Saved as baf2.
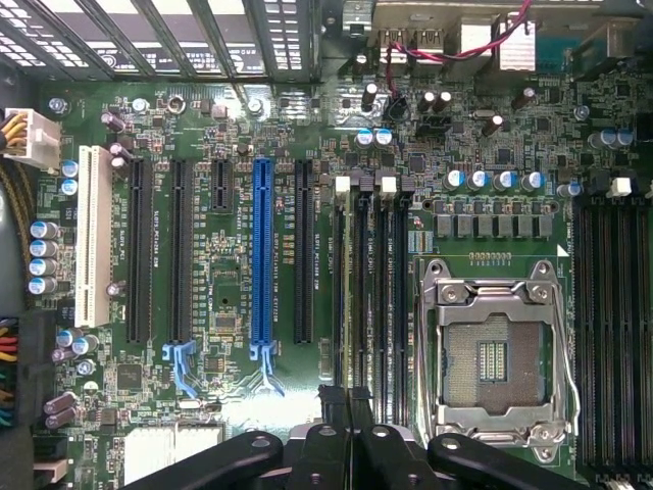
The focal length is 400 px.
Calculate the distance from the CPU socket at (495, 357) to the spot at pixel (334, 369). 82 millimetres
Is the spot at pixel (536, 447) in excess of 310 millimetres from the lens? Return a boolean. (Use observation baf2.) False
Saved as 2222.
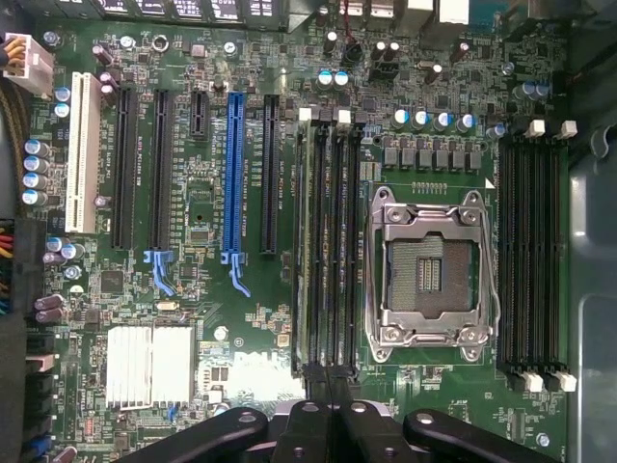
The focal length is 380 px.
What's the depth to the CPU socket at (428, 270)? 227 millimetres
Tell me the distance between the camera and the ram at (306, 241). 222 millimetres
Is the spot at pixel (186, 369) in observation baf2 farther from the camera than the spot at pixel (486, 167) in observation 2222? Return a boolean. False
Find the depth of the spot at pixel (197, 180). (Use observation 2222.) 220 millimetres
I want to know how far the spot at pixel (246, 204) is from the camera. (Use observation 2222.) 222 millimetres
